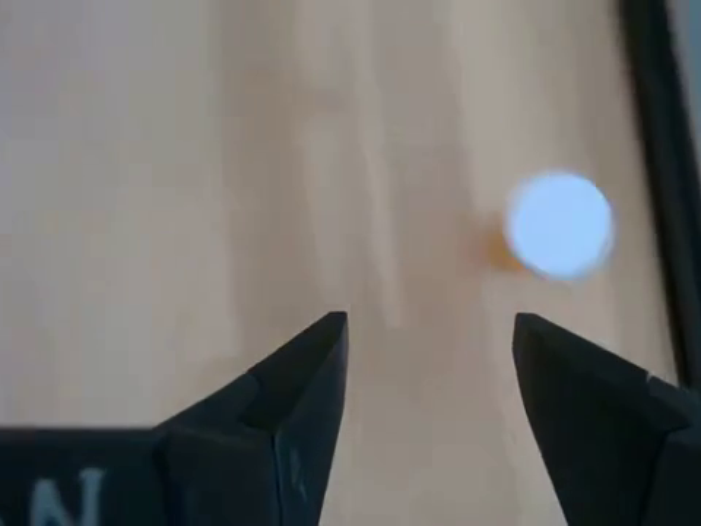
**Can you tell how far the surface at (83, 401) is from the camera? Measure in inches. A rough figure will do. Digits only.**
11

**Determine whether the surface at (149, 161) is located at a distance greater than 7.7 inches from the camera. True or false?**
true

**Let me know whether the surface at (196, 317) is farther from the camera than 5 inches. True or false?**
true

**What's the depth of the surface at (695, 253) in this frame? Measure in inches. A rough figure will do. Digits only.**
10

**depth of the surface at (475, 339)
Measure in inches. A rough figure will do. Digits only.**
10

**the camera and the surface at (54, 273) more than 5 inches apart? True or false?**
true

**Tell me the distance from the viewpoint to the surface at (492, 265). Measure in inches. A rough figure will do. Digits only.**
11

